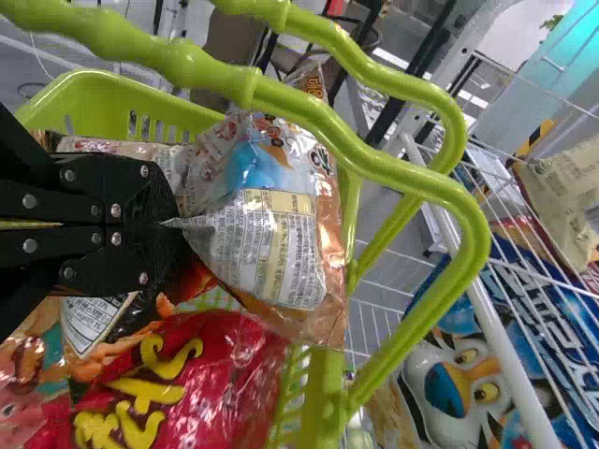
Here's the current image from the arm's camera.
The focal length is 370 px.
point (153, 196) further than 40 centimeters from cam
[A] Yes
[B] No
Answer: [B] No
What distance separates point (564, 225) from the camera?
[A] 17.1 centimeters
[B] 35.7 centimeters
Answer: [B] 35.7 centimeters
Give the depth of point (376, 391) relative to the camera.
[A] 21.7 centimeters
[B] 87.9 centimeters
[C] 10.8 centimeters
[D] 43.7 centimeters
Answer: [D] 43.7 centimeters
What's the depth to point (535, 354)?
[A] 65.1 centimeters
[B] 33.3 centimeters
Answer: [B] 33.3 centimeters
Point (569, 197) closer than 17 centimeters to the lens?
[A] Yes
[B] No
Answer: [B] No
